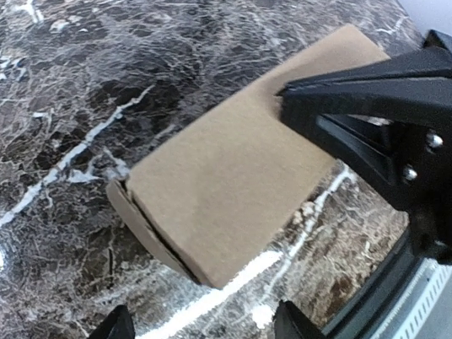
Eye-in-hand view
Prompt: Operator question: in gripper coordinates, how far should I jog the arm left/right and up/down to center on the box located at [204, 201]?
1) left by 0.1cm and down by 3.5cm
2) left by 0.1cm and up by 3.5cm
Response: 2) left by 0.1cm and up by 3.5cm

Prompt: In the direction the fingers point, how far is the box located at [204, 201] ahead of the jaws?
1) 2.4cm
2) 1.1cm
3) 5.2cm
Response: 1) 2.4cm

